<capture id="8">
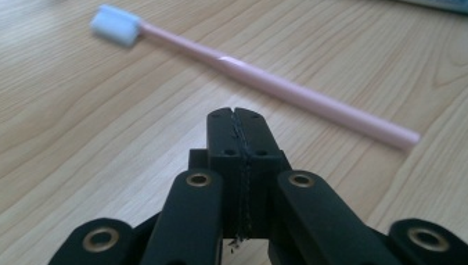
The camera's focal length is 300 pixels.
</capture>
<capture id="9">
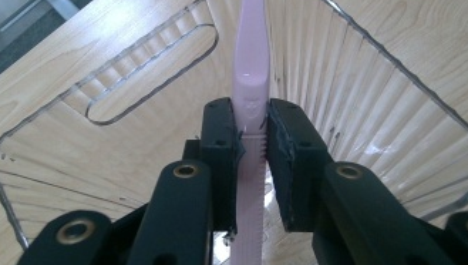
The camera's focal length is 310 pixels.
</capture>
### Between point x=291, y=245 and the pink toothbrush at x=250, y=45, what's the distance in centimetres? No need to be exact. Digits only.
12

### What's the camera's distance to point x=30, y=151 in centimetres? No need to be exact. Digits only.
23

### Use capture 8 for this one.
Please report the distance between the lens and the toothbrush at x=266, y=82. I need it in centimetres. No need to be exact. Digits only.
17

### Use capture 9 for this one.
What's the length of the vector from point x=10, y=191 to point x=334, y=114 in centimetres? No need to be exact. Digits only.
23

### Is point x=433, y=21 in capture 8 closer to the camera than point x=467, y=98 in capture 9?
nope

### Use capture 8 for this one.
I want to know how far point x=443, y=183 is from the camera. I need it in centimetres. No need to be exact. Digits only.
16

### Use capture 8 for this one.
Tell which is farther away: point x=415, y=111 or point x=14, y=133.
point x=415, y=111

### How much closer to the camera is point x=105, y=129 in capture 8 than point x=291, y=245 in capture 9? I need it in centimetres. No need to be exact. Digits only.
3

